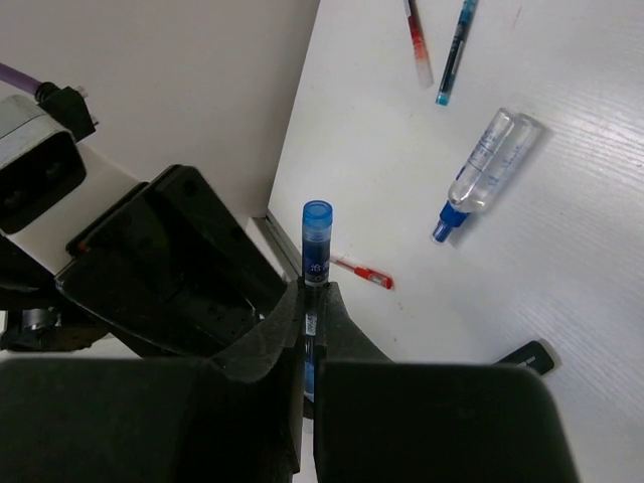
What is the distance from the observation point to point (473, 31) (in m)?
0.364

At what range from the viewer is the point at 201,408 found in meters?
0.035

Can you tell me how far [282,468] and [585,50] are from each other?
0.335 meters

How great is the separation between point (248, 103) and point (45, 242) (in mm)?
573

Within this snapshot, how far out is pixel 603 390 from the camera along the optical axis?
0.270 m

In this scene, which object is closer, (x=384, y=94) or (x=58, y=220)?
(x=58, y=220)

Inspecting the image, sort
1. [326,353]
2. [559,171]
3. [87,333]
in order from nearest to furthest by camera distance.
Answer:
[326,353] → [87,333] → [559,171]

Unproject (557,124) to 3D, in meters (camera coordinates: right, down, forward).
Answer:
(0.173, -0.087, 0.298)

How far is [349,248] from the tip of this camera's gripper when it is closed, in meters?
0.382

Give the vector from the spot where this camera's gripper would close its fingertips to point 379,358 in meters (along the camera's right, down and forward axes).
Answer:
(0.016, 0.005, -0.071)

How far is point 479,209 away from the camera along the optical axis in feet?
1.142

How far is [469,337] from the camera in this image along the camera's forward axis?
0.364 meters

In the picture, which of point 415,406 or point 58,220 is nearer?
point 415,406

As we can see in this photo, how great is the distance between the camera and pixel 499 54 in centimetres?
34.1

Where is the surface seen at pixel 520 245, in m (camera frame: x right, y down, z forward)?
(0.156, 0.005, 0.323)

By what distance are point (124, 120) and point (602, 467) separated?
27.90 inches

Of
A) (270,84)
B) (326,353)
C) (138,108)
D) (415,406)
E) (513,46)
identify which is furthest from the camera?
(270,84)

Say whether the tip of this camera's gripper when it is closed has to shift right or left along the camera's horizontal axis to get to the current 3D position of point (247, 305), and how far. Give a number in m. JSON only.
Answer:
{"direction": "left", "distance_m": 0.042}

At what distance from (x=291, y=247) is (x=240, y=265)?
0.485 m

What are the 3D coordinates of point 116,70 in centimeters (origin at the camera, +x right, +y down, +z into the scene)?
(-31.8, -24.8, 57.8)

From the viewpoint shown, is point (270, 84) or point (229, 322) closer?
point (229, 322)

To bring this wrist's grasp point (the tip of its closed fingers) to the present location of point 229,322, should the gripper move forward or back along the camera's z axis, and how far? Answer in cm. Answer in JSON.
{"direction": "forward", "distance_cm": 6.7}

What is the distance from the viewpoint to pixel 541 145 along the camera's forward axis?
1.011ft

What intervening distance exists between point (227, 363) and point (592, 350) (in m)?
0.294

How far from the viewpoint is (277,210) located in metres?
0.725

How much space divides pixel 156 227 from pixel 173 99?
526mm

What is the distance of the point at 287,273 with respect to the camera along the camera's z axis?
669 mm
